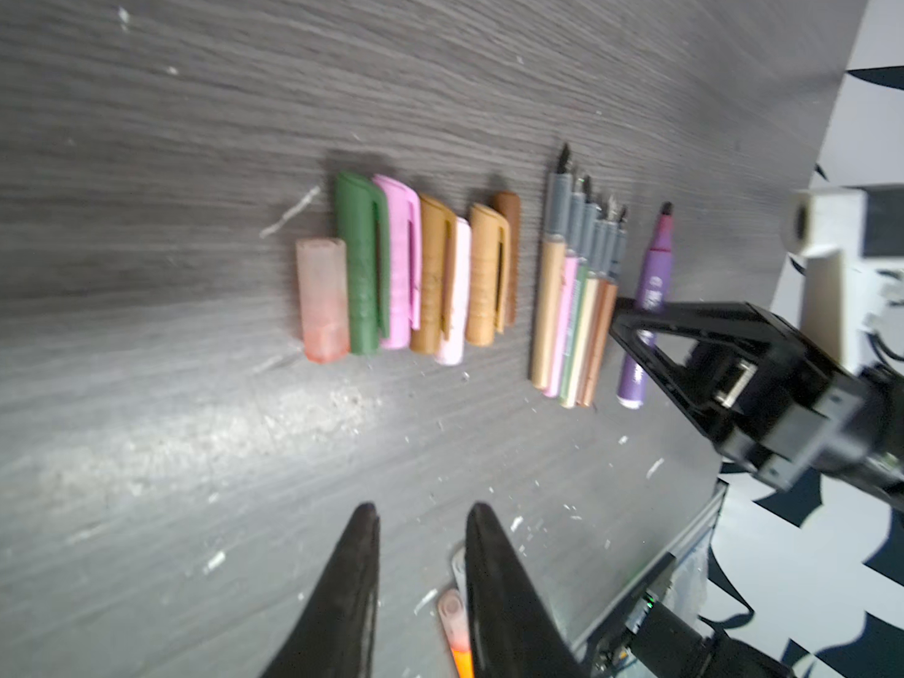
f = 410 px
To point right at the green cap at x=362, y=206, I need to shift 1.7 cm left and 5.3 cm up.
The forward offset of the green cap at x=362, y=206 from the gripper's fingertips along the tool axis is 6.8 cm.
